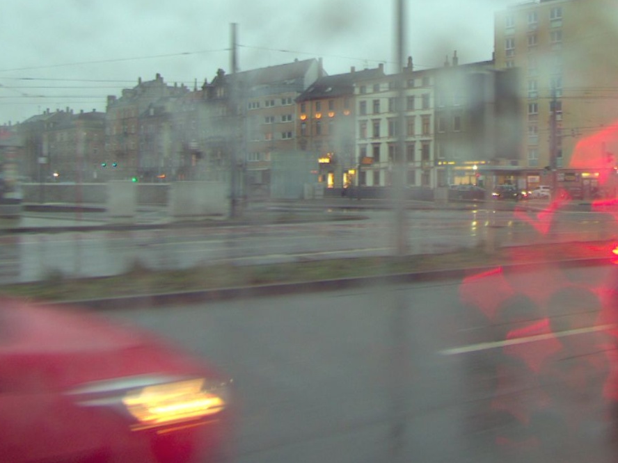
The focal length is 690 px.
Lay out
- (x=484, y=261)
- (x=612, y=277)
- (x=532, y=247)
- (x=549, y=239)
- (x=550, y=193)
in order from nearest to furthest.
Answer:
(x=612, y=277)
(x=484, y=261)
(x=532, y=247)
(x=549, y=239)
(x=550, y=193)

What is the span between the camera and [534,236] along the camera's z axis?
1521 centimetres

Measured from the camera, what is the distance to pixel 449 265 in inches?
399

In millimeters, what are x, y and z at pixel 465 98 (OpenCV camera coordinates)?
(2969, -2446, 13021)

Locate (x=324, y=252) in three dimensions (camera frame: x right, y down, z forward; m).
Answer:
(0.27, 0.34, 12.26)

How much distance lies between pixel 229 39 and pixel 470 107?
14826 mm

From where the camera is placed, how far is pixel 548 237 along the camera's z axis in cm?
1587

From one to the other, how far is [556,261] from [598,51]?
76235 millimetres

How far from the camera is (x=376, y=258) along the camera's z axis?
1101 cm

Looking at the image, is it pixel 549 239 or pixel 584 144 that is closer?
pixel 549 239

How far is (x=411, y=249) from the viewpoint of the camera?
13104 millimetres

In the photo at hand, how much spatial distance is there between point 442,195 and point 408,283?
44717 millimetres

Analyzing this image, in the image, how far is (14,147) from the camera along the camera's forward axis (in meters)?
23.6

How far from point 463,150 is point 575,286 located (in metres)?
8.28

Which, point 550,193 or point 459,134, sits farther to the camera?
point 550,193

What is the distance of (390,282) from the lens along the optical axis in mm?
9194

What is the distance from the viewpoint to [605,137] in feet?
259

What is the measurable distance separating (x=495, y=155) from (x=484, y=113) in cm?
77

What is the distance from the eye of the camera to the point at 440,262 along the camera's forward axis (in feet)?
33.3

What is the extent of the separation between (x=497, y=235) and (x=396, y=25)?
528 centimetres

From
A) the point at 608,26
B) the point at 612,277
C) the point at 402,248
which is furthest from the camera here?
the point at 608,26

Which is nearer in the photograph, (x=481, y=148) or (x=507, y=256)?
(x=507, y=256)

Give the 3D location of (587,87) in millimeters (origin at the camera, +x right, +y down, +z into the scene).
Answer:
(32132, -16213, 80036)
